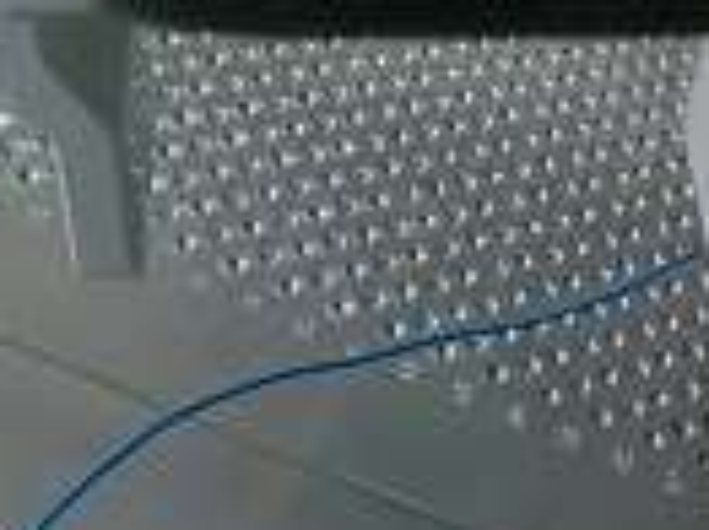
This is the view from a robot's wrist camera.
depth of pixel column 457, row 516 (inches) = 21
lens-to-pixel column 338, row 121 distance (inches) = 25
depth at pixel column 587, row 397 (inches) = 23
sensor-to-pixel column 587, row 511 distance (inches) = 22
